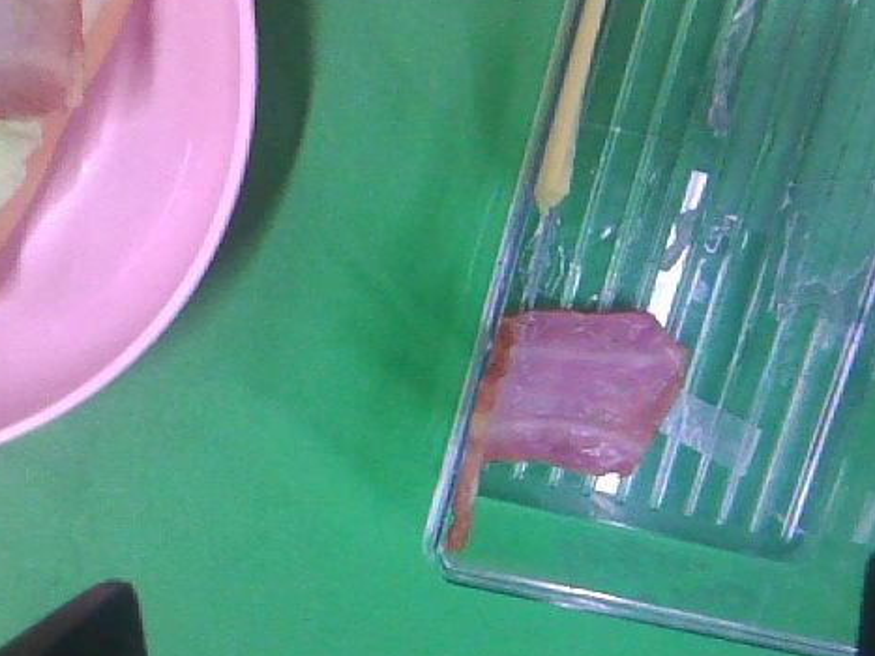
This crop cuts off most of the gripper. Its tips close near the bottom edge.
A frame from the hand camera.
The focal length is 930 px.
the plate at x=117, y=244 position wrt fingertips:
9 cm left; 2 cm up; 14 cm forward
